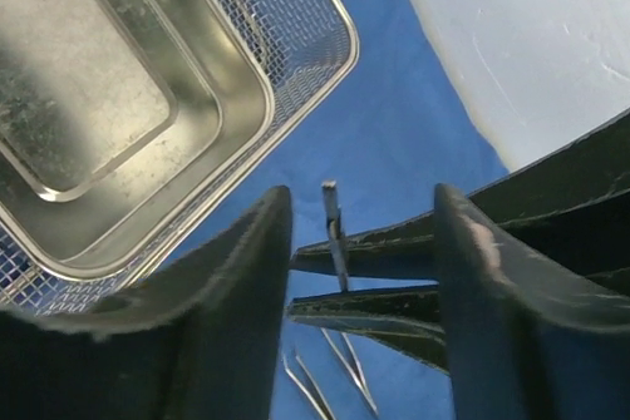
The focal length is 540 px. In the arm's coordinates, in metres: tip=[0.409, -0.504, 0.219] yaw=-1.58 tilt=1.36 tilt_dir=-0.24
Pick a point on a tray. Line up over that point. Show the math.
Tray: at (28, 15)
Going straight down, the gripper lands at: (110, 258)
Gap right in the picture ≈ -0.051 m
Gap up in the picture ≈ 0.119 m
Picture right, in the arm's axes = (cos(yaw), sin(yaw)) = (cos(-1.58), sin(-1.58)) = (-0.009, -1.000)
Picture up, in the arm's axes = (-sin(yaw), cos(yaw)) = (1.000, -0.009)
Move = gap right * picture right + gap up * picture up = -0.051 * (-0.009, -1.000) + 0.119 * (1.000, -0.009) = (0.119, 0.050) m
Target = tip + move = (0.409, -0.504) + (0.119, 0.050) = (0.528, -0.454) m
Length of the move = sqrt(0.119^2 + 0.050^2) = 0.129 m
Lined up already (within 0.02 m)? 0.129 >= 0.02, so no
